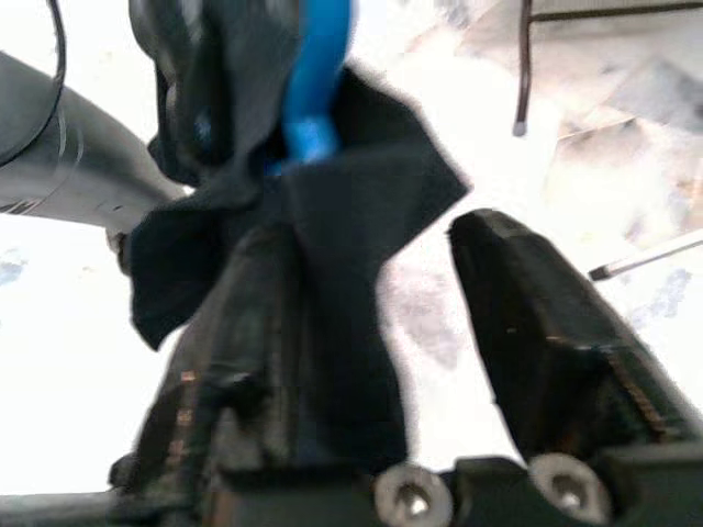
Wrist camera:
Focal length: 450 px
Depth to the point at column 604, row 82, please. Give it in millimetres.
1024 mm, roughly.

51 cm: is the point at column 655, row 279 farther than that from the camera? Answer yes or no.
yes

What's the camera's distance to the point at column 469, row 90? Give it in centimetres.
The camera is 100.9 cm from the point at column 469, row 90.

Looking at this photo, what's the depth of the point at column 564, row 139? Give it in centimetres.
96.4 cm, roughly.

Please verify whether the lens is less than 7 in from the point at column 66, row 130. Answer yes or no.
no

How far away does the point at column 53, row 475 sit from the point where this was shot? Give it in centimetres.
I'd say 72.5 cm.

